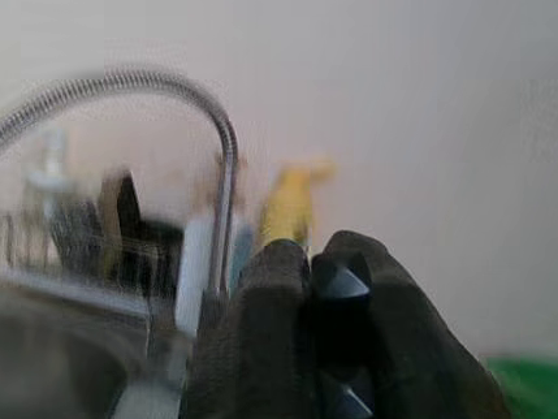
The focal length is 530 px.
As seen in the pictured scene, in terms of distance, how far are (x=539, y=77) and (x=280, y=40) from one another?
0.891 ft

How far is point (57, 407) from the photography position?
1.515ft

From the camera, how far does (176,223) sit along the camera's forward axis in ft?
1.979

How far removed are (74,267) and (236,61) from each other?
0.288 meters

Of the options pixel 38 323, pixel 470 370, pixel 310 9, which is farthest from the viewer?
pixel 310 9

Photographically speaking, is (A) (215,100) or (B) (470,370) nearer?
(B) (470,370)

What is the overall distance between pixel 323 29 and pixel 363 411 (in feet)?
1.837

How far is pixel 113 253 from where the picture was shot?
55.3cm

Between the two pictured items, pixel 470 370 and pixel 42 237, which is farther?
pixel 42 237

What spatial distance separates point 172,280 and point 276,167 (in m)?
0.168

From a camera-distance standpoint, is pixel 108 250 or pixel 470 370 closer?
pixel 470 370

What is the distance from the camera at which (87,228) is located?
1.858 ft

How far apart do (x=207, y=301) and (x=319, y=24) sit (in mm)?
321

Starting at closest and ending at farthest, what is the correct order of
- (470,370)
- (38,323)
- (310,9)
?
(470,370)
(38,323)
(310,9)

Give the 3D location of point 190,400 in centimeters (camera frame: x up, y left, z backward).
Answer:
(-2.3, 1.1, -6.3)

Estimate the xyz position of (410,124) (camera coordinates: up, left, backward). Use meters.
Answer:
(0.090, -0.139, -0.562)

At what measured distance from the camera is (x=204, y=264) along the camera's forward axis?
53.4 centimetres

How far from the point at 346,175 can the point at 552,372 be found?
11.24 inches

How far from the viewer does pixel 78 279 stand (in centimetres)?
55.4

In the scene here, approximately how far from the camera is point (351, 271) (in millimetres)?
72

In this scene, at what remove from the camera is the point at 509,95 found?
0.545m

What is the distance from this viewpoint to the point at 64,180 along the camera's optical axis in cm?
60.0

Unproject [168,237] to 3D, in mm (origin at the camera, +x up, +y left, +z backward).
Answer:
(-31, 122, -577)
